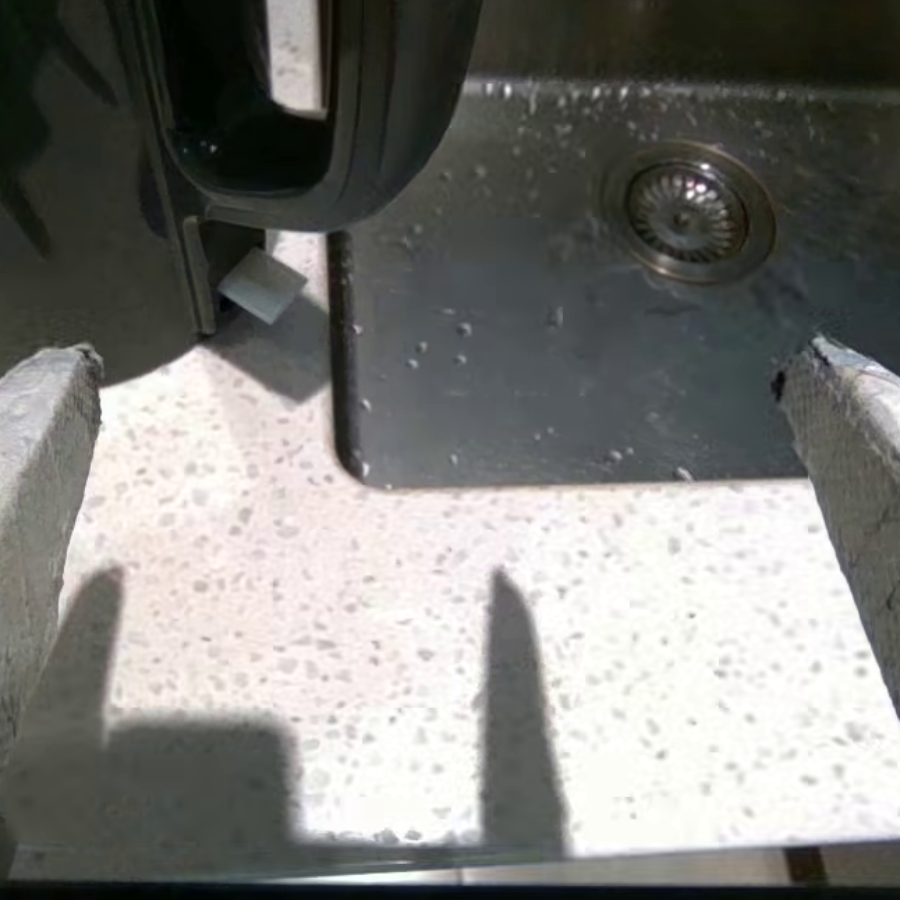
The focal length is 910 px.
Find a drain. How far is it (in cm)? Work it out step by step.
Position in the image: (687, 202)
Endpoints: (649, 149), (737, 276)
Size in the image = sqrt((737 - 649)^2 + (276 - 149)^2) = 155 px
Real size: about 10.6 cm
Depth = focal length * real size / size in the image = 910 * 10.6 / 155 = 62.2 cm
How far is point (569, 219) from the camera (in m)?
0.583
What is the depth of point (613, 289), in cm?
56.5
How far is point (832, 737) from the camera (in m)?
0.236
